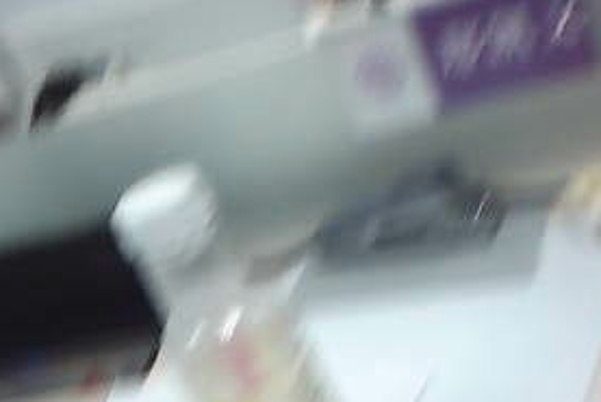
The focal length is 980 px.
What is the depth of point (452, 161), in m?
0.71
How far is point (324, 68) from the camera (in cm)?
69.5
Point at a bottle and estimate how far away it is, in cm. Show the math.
Pixel: (235, 346)
Edge pixels: (187, 388), (293, 324)
Size in the image = √((293 - 187)² + (388 - 324)²) = 124 px
True size ≈ 5.5 cm
Distance from the camera = focal length × true size / size in the image = 980 × 5.5 / 124 = 43.5 cm
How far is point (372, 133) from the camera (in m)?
0.71
